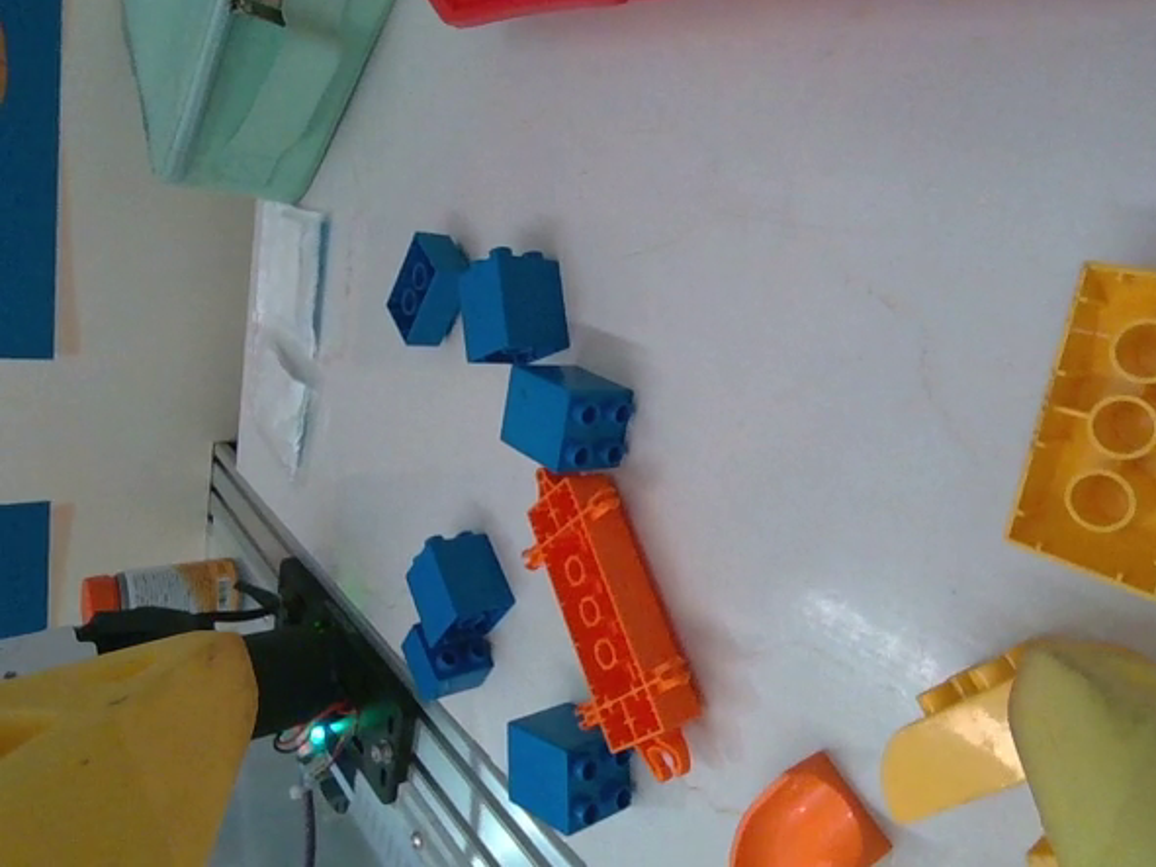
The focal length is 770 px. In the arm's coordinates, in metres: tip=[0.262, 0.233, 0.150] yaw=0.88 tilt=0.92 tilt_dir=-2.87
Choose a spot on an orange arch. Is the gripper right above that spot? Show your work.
Orange arch: pixel (812, 819)
Where the gripper would land: (1003, 552)
Offset right in the picture ~ -0.058 m
Offset up in the picture ~ -0.088 m
Picture right, in the arm's axes = (cos(yaw), sin(yaw)) = (cos(0.88), sin(0.88)) = (0.637, 0.771)
Picture up, in the arm's axes = (-sin(yaw), cos(yaw)) = (-0.771, 0.637)
Move = offset right * picture right + offset up * picture up = -0.058 * (0.637, 0.771) + (-0.088) * (-0.771, 0.637) = (0.031, -0.101) m
Target = tip + move = (0.262, 0.233) + (0.031, -0.101) = (0.293, 0.132) m
Length of the move = sqrt(0.031**2 + (-0.101)**2) = 0.106 m
Lined up (within 0.02 m)? 0.106 >= 0.02, so no
